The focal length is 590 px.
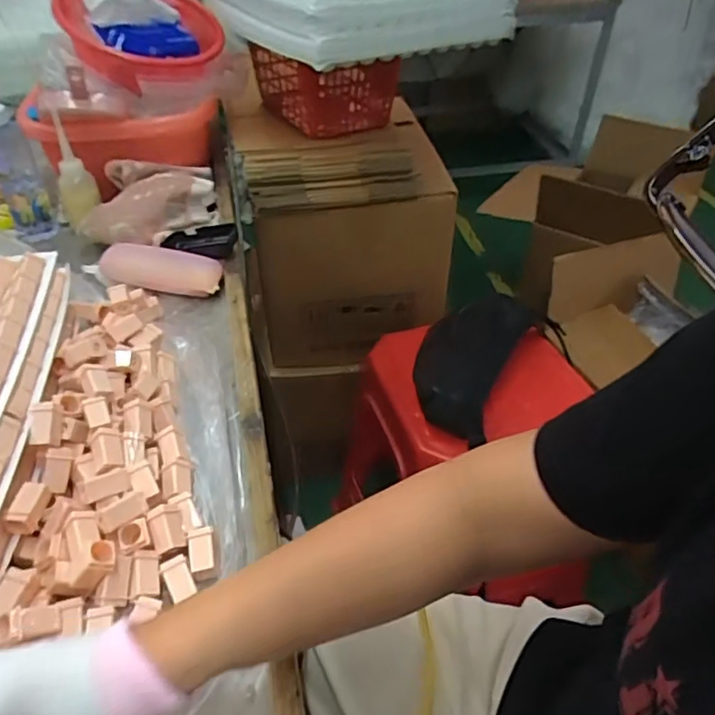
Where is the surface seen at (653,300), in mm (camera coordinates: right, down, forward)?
(571, -110, 1164)

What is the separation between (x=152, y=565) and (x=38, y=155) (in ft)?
2.373

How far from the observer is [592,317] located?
119.3cm

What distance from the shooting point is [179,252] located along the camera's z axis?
72.9cm

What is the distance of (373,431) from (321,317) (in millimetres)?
256

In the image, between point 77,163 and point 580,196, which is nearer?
point 77,163

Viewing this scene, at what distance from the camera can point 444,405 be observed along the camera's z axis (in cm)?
79.1

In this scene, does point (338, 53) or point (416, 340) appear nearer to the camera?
point (338, 53)

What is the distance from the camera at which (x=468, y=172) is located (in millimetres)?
2015

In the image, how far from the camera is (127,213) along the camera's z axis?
2.515 ft

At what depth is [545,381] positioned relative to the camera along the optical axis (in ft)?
2.672

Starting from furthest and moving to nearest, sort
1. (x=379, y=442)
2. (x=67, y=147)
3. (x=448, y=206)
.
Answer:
1. (x=379, y=442)
2. (x=448, y=206)
3. (x=67, y=147)

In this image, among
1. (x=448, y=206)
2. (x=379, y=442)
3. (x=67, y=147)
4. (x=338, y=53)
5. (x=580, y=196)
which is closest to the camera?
(x=338, y=53)

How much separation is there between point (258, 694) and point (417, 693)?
175 mm

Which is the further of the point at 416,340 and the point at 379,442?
the point at 379,442

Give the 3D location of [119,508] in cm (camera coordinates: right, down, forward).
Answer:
(-18.4, 11.7, 44.8)

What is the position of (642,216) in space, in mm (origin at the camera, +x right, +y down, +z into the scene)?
(764, -379, 1621)

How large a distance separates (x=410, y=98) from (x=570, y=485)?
228.2 cm

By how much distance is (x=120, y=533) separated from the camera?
444mm

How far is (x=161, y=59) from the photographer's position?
78.4cm

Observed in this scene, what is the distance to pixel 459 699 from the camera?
466 mm

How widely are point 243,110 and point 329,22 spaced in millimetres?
334

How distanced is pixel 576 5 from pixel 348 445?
151.5cm
